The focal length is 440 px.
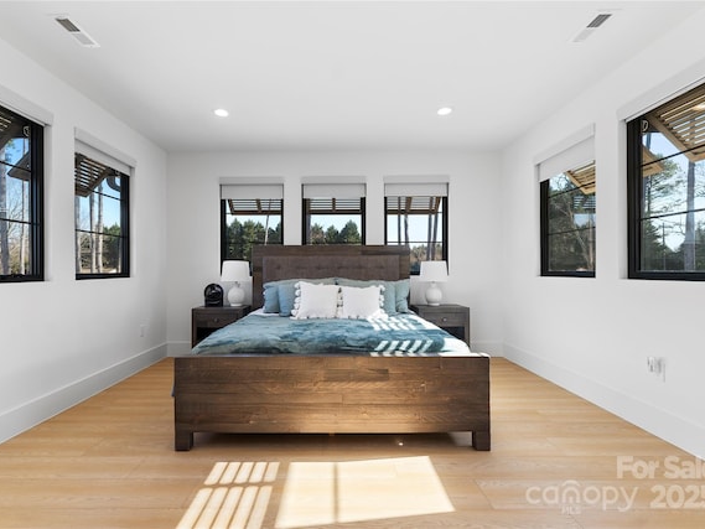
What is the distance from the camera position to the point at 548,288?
4015 mm

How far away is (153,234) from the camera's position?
4689mm

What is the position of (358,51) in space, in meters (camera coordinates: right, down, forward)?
(0.04, -1.32, 2.70)

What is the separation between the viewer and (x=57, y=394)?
304cm

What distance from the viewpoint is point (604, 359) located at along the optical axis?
3189 mm

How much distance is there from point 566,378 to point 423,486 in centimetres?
215

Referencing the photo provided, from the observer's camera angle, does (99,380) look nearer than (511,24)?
No

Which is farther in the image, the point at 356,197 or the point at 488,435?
the point at 356,197

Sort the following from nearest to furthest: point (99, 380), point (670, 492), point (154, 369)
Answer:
point (670, 492) < point (99, 380) < point (154, 369)

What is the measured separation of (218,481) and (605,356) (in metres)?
2.73

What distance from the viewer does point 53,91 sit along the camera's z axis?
304 centimetres

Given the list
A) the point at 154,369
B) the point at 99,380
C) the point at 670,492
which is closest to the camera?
the point at 670,492

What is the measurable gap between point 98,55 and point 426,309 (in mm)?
3479

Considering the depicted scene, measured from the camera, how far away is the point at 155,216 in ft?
15.6

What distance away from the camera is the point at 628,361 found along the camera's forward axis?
9.62 feet

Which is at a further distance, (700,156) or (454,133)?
(454,133)

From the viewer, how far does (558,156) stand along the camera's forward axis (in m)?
3.92

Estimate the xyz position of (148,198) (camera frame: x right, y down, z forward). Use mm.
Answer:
(-2155, -691, 4571)

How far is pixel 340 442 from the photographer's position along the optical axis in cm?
255

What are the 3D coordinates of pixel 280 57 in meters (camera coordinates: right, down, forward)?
(-0.46, -1.32, 2.78)

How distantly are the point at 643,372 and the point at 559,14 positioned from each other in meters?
2.20

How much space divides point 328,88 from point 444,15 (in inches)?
44.7

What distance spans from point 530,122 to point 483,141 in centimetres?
63
